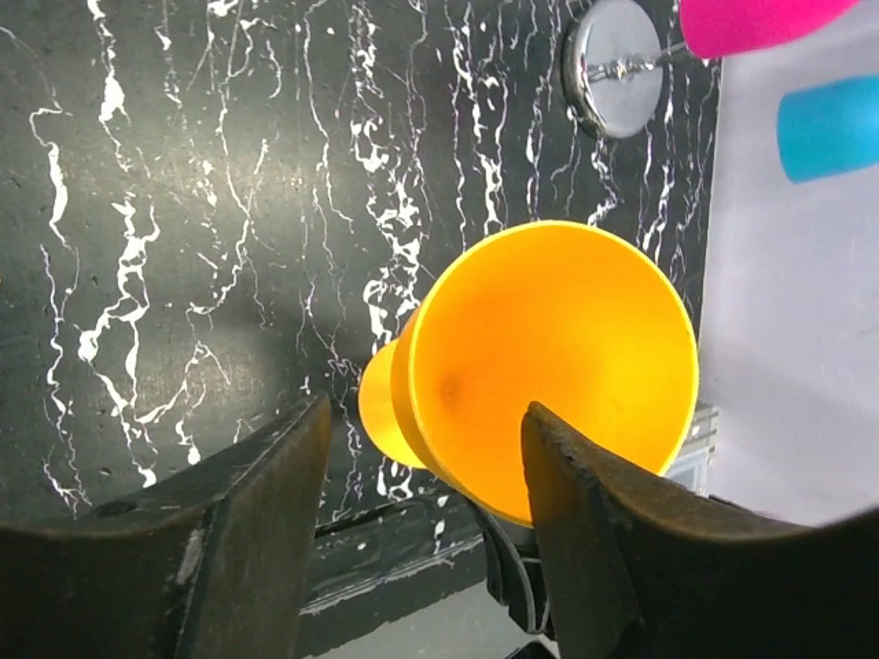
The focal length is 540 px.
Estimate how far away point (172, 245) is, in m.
0.377
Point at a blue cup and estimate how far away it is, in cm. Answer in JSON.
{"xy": [828, 122], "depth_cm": 44.5}
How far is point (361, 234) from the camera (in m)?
0.458
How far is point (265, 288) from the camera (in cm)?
41.9
